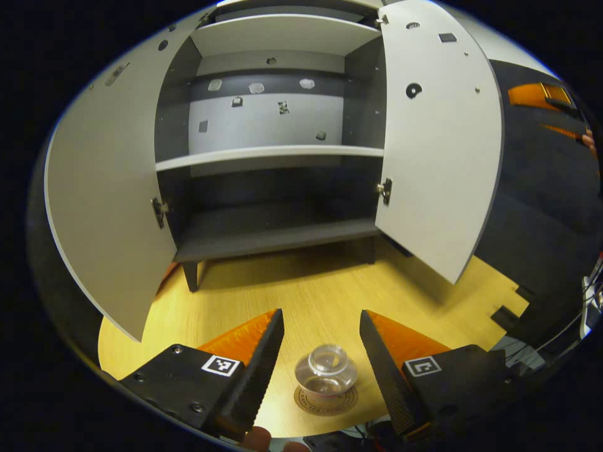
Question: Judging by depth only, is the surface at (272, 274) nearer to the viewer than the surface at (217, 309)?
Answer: no

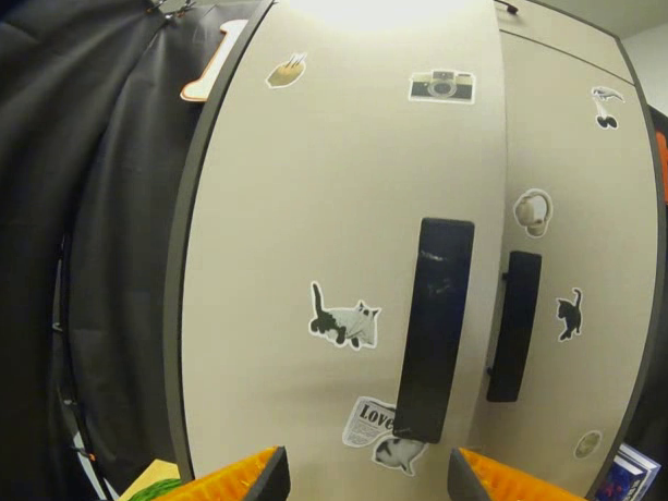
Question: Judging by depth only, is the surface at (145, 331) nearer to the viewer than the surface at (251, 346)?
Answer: no

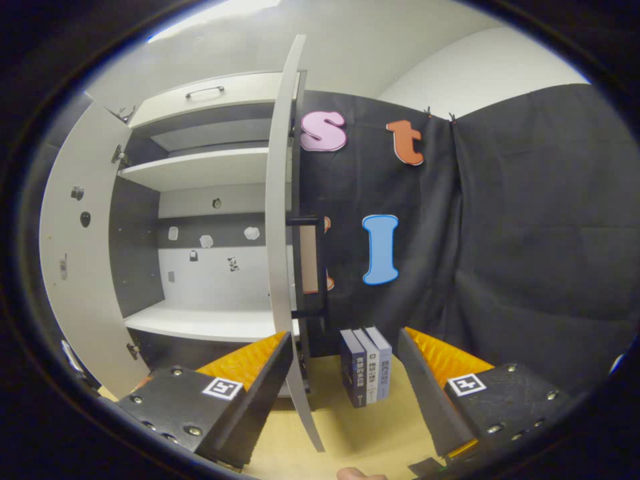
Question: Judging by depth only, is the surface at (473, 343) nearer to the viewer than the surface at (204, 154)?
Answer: no

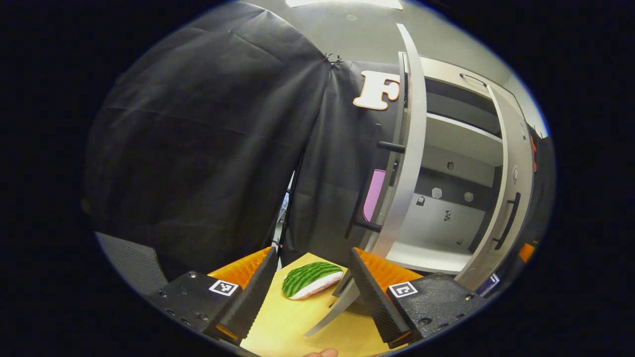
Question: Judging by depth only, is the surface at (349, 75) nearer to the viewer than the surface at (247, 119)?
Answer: no

